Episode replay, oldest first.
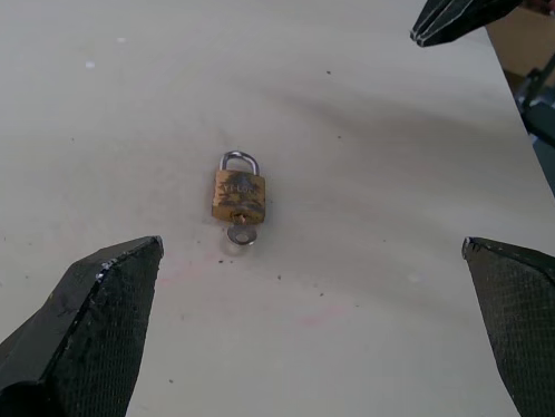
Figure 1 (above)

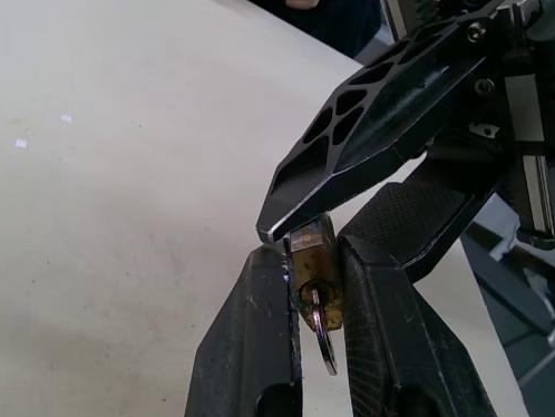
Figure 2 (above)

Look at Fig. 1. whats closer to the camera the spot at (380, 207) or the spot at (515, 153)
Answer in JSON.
{"result": "spot at (380, 207)"}

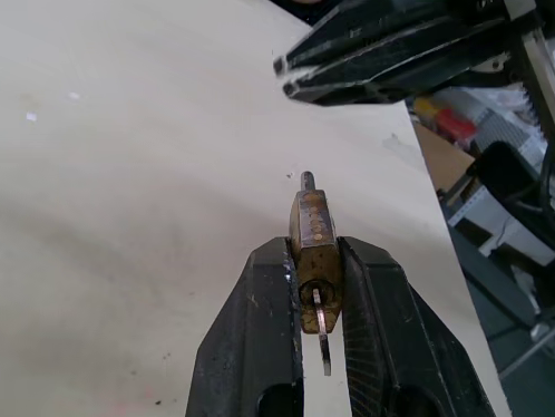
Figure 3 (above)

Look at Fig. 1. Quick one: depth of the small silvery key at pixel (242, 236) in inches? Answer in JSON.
{"result_in": 7.3}

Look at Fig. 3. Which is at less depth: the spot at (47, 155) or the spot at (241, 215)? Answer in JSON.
{"result": "spot at (47, 155)"}

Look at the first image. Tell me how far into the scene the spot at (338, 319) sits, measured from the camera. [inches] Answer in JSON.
{"result_in": 6.7}

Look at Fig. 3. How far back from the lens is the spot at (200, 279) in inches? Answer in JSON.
{"result_in": 7.3}

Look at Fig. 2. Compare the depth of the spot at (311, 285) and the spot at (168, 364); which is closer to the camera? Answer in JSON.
{"result": "spot at (311, 285)"}

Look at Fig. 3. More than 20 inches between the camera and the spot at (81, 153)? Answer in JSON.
{"result": false}

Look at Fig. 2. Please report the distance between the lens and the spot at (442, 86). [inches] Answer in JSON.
{"result_in": 4.3}

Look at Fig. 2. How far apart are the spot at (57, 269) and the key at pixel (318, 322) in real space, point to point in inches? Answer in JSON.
{"result_in": 4.3}

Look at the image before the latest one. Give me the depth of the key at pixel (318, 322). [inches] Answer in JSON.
{"result_in": 3.6}

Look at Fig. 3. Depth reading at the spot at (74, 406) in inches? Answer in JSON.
{"result_in": 5.0}

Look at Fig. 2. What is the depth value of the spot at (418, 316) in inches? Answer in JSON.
{"result_in": 2.7}

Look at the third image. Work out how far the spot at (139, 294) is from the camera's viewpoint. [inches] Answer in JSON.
{"result_in": 6.5}

